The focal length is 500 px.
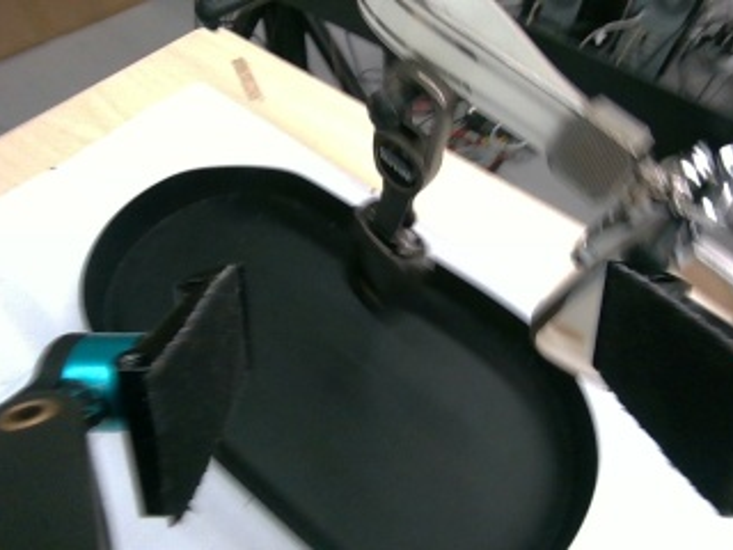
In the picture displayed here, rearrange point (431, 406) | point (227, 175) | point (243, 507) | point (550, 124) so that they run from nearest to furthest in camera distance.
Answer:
point (550, 124) < point (243, 507) < point (431, 406) < point (227, 175)

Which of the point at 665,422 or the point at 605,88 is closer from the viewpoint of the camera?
the point at 665,422

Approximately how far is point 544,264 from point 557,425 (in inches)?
4.67

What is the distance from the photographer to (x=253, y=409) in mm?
263

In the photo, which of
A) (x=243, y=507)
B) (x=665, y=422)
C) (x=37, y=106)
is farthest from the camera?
(x=37, y=106)

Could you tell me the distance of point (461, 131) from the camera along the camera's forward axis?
129.0 centimetres

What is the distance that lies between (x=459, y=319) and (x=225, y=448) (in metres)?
0.14

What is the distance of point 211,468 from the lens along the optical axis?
24.7 cm

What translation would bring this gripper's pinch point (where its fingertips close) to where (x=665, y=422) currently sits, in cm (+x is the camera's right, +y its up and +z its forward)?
(4.0, -1.8, -3.1)

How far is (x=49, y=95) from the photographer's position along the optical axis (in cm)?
137.1

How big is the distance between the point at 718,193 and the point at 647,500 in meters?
0.20

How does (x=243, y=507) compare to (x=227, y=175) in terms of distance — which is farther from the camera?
(x=227, y=175)

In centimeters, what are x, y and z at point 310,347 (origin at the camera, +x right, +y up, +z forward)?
(-3.2, -4.1, 28.1)

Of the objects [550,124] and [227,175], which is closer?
[550,124]

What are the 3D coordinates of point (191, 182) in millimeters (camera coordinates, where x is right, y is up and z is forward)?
(-113, 60, 323)

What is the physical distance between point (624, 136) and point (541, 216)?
271mm

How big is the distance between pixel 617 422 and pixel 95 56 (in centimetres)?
169.7

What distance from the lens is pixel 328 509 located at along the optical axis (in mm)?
236

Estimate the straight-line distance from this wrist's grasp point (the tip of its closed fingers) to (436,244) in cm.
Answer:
23.2

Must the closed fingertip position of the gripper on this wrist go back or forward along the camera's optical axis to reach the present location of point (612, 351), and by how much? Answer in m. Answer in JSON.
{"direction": "back", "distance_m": 0.018}

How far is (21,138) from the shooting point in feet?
1.32

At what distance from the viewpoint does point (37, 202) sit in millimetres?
342

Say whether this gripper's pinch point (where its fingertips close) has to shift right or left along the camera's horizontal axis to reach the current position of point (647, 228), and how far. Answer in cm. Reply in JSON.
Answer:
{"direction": "right", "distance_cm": 4.6}

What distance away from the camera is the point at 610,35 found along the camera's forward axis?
1.32m

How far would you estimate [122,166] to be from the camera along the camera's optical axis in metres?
0.36

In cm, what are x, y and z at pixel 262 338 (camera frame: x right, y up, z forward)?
(-5.9, -3.6, 28.4)

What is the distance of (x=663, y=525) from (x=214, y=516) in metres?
0.21
